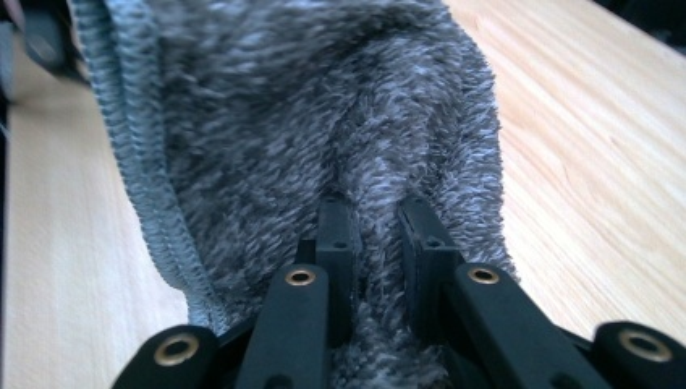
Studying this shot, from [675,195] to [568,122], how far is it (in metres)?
0.090

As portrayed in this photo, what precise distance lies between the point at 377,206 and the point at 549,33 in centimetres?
39.6

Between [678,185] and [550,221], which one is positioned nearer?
[550,221]

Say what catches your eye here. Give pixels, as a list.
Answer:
- fuzzy grey cloth [324,122]

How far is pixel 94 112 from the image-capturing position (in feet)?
0.847

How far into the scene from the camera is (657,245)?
0.230 m

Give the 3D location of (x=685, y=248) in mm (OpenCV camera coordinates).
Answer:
(225, 36, 229)

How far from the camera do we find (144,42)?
0.205 feet

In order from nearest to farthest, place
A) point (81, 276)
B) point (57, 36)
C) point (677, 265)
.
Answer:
point (57, 36) → point (81, 276) → point (677, 265)

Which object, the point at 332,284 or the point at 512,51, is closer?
the point at 332,284

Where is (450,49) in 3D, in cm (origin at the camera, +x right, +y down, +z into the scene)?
(3.2, -4.3, 10.4)

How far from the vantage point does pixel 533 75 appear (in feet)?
1.080

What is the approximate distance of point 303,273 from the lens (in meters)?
0.069

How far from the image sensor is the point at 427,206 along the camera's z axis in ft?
0.296

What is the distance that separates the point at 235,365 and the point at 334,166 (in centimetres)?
5.3

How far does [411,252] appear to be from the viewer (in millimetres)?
78

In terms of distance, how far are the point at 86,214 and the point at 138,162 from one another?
0.179 metres

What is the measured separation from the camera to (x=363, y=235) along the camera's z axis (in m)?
0.091
